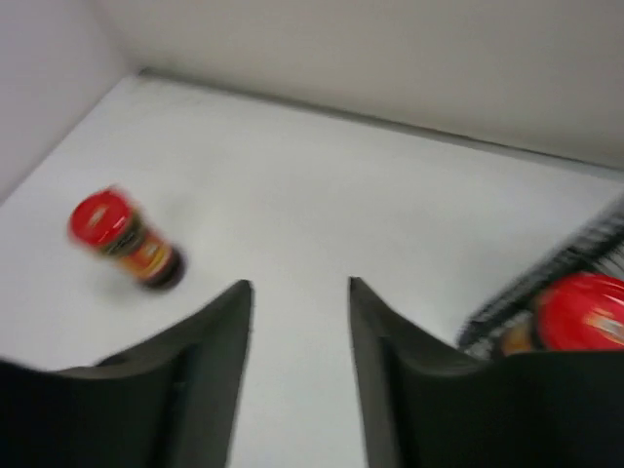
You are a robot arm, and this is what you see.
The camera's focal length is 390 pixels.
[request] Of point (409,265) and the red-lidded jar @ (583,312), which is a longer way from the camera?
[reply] point (409,265)
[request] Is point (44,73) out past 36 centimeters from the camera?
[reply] yes
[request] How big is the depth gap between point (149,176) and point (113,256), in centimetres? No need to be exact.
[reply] 19
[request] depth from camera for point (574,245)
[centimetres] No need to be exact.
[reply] 26
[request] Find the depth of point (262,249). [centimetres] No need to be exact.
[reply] 48
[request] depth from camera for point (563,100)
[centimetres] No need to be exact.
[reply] 43
